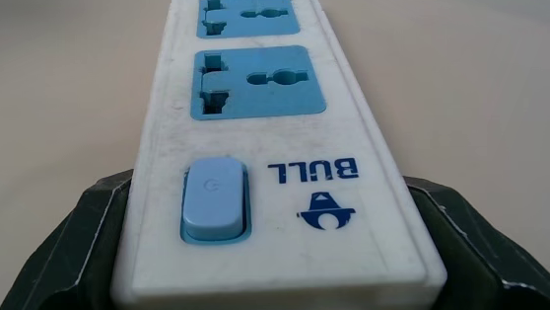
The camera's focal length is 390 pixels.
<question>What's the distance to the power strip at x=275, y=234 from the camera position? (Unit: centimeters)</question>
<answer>6.6 cm.</answer>
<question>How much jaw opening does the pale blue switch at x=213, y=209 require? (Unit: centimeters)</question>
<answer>1.0 cm.</answer>
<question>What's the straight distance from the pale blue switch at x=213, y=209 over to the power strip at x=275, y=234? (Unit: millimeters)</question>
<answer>11 mm.</answer>
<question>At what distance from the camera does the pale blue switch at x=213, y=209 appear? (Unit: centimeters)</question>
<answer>6.7 cm.</answer>
